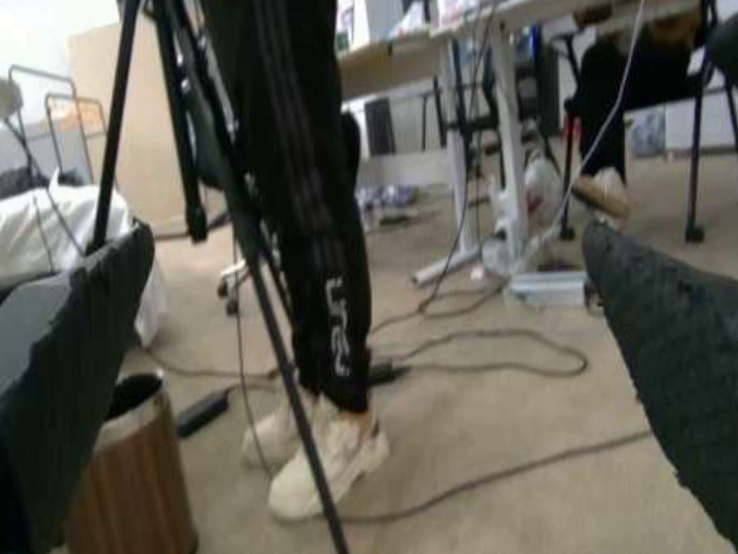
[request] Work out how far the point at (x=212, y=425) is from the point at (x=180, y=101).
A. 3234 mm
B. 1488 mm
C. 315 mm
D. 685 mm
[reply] D
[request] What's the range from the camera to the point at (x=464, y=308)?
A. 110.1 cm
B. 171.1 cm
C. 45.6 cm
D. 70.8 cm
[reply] B
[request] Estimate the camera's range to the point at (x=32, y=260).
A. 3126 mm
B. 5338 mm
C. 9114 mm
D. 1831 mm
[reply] D
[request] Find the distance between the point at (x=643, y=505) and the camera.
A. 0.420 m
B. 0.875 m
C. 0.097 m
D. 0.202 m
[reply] B
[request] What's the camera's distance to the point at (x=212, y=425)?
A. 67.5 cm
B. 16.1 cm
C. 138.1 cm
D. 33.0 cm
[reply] C
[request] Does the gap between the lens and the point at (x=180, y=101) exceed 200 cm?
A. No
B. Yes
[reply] A
